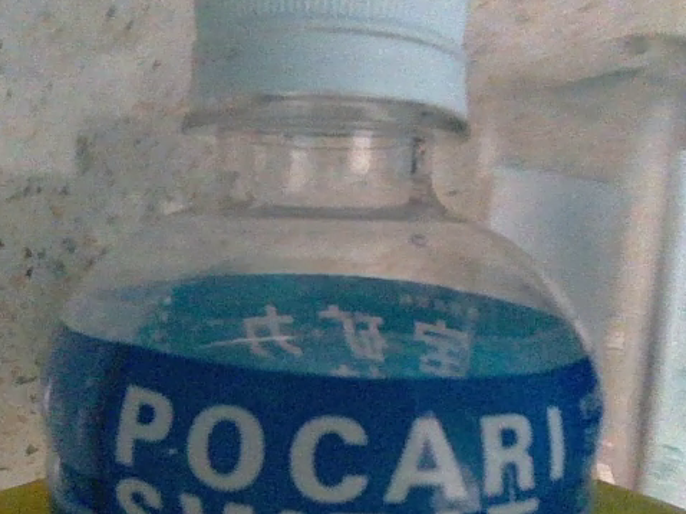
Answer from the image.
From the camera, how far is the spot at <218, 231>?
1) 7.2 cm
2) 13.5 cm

1)

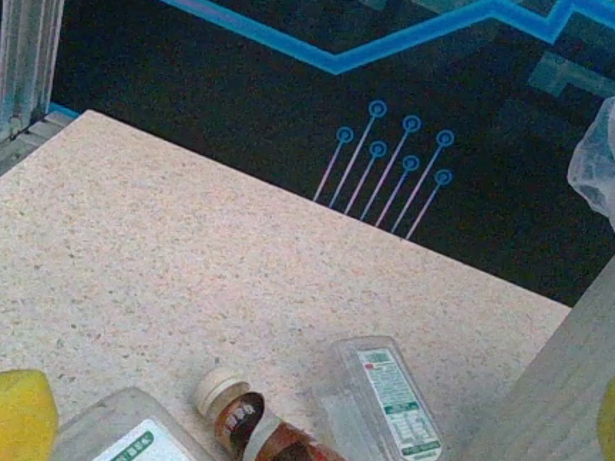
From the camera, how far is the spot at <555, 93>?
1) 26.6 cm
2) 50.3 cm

2)

